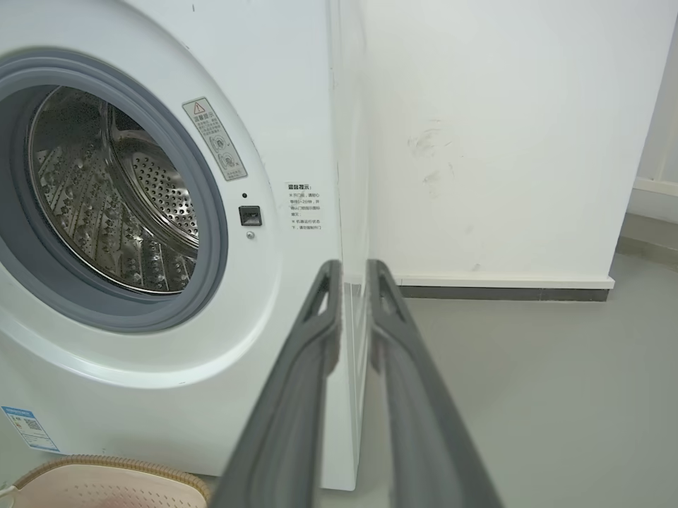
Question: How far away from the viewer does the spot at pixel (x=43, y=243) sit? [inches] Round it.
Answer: 20 inches

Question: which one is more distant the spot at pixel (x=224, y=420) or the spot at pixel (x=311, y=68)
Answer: the spot at pixel (x=224, y=420)

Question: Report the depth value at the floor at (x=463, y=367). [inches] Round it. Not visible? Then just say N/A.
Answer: 32 inches

